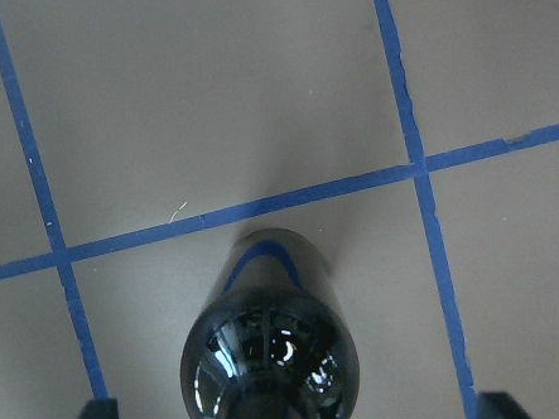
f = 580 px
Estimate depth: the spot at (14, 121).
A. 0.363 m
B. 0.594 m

A

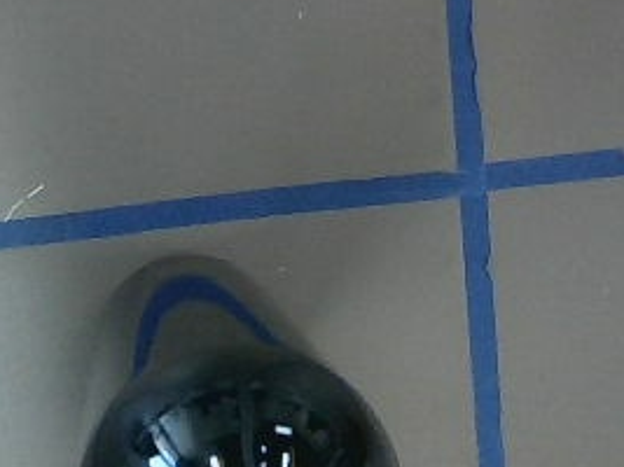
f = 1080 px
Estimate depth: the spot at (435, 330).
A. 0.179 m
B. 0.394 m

B

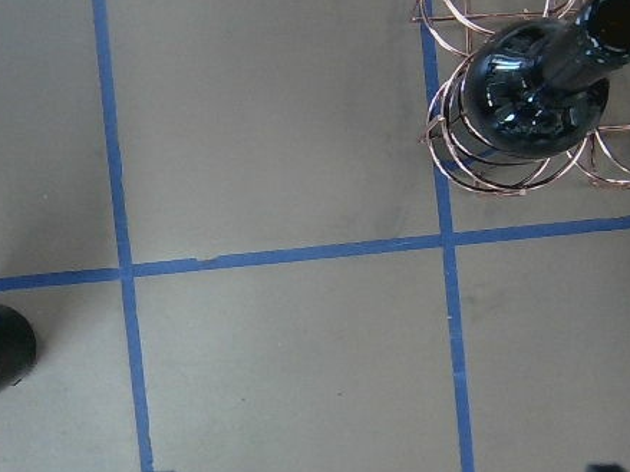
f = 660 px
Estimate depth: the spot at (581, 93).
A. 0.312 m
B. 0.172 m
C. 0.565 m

A

